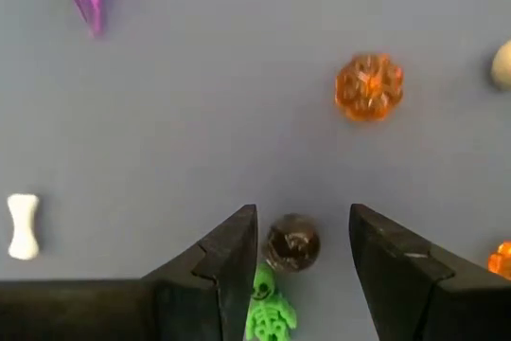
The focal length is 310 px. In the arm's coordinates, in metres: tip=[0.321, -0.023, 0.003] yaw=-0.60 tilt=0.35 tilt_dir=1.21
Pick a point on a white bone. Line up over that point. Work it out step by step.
White bone: pixel (23, 225)
Going straight down, the gripper lands at: (304, 222)
Gap right in the image: about -0.110 m
Gap up in the image: about -0.005 m
Image right, in the arm's axes = (cos(yaw), sin(yaw)) = (cos(-0.60), sin(-0.60)) = (0.825, -0.565)
Image up, in the arm's axes = (-sin(yaw), cos(yaw)) = (0.565, 0.825)
Move = gap right * image right + gap up * image up = -0.110 * (0.825, -0.565) + (-0.005) * (0.565, 0.825) = (-0.094, 0.058) m
Goal = tip + move = (0.321, -0.023) + (-0.094, 0.058) = (0.227, 0.035) m
Length of the move = sqrt((-0.094)^2 + 0.058^2) = 0.110 m
Lined up before moving (within 0.02 m)? 0.110 >= 0.02, so no
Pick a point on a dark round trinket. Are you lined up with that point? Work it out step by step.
Dark round trinket: pixel (291, 242)
Going straight down, the gripper lands at: (304, 222)
Gap right in the image: about -0.004 m
Gap up in the image: about -0.006 m
Image right, in the arm's axes = (cos(yaw), sin(yaw)) = (cos(-0.60), sin(-0.60)) = (0.825, -0.565)
Image up, in the arm's axes = (-sin(yaw), cos(yaw)) = (0.565, 0.825)
Move = gap right * image right + gap up * image up = -0.004 * (0.825, -0.565) + (-0.006) * (0.565, 0.825) = (-0.007, -0.003) m
Goal = tip + move = (0.321, -0.023) + (-0.007, -0.003) = (0.314, -0.026) m
Length of the move = sqrt((-0.007)^2 + (-0.003)^2) = 0.008 m
Lined up (within 0.02 m)? 0.008 < 0.02, so yes
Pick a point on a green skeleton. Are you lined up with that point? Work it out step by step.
Green skeleton: pixel (271, 313)
Going straight down, the gripper lands at: (304, 222)
Gap right in the image: about -0.011 m
Gap up in the image: about -0.033 m
Image right, in the arm's axes = (cos(yaw), sin(yaw)) = (cos(-0.60), sin(-0.60)) = (0.825, -0.565)
Image up, in the arm's axes = (-sin(yaw), cos(yaw)) = (0.565, 0.825)
Move = gap right * image right + gap up * image up = -0.011 * (0.825, -0.565) + (-0.033) * (0.565, 0.825) = (-0.028, -0.021) m
Goal = tip + move = (0.321, -0.023) + (-0.028, -0.021) = (0.293, -0.044) m
Length of the move = sqrt((-0.028)^2 + (-0.021)^2) = 0.035 m
Lined up (within 0.02 m)? 0.035 >= 0.02, so no
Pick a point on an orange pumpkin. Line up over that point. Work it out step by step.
Orange pumpkin: pixel (369, 85)
Going straight down, the gripper lands at: (304, 222)
Gap right in the image: about 0.022 m
Gap up in the image: about 0.047 m
Image right, in the arm's axes = (cos(yaw), sin(yaw)) = (cos(-0.60), sin(-0.60)) = (0.825, -0.565)
Image up, in the arm's axes = (-sin(yaw), cos(yaw)) = (0.565, 0.825)
Move = gap right * image right + gap up * image up = 0.022 * (0.825, -0.565) + 0.047 * (0.565, 0.825) = (0.045, 0.026) m
Goal = tip + move = (0.321, -0.023) + (0.045, 0.026) = (0.366, 0.003) m
Length of the move = sqrt(0.045^2 + 0.026^2) = 0.052 m
Lined up before moving (within 0.02 m)? 0.052 >= 0.02, so no
